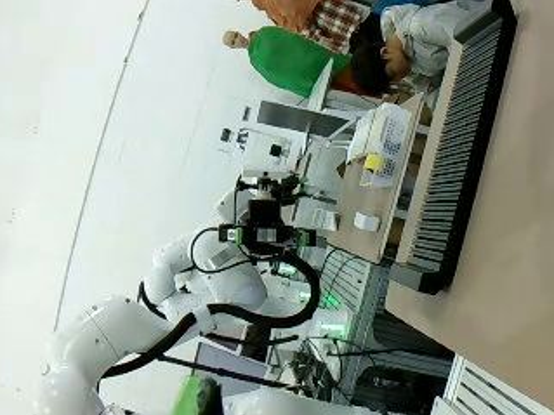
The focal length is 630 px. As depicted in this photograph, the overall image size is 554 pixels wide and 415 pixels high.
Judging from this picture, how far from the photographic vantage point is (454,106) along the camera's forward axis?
1.035 meters

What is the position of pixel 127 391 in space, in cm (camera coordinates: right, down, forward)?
(-133.9, 158.7, 522.1)

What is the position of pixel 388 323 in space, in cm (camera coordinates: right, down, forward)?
(39.3, 42.0, 219.3)

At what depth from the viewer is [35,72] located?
5380 millimetres

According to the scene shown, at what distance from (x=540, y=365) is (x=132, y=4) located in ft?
18.365

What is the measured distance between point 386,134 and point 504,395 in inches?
56.78

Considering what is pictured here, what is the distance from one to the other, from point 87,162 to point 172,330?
469.3cm

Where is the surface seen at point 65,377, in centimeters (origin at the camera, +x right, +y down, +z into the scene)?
(-35.2, 27.3, 95.9)

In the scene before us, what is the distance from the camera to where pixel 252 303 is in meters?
1.119

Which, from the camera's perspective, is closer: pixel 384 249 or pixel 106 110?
pixel 384 249

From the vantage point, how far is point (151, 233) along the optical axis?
5624 millimetres

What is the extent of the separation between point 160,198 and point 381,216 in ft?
12.410

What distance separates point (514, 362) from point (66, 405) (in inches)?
26.86

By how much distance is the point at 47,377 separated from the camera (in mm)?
971

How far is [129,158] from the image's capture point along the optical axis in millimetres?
5566

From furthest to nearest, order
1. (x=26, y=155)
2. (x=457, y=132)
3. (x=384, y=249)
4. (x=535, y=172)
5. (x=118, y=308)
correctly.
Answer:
1. (x=26, y=155)
2. (x=384, y=249)
3. (x=118, y=308)
4. (x=457, y=132)
5. (x=535, y=172)

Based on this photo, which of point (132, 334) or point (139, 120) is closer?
point (132, 334)

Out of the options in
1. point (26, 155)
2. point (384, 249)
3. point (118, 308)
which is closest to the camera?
point (118, 308)

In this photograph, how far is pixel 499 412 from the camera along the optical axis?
0.923 meters

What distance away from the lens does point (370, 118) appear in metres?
2.583

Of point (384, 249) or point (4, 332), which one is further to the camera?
point (4, 332)

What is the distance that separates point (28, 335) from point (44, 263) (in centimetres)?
70.7

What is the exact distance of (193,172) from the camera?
5651 millimetres
